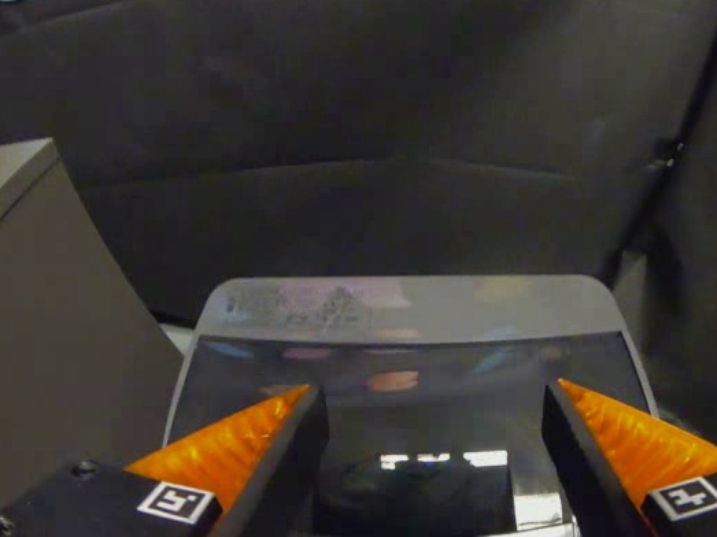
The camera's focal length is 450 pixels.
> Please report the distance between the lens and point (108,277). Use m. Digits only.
0.30
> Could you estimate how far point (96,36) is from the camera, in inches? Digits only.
21
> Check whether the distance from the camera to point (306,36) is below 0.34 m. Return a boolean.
False
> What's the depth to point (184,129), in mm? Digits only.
682
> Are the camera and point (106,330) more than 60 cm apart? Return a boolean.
False
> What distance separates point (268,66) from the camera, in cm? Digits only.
60
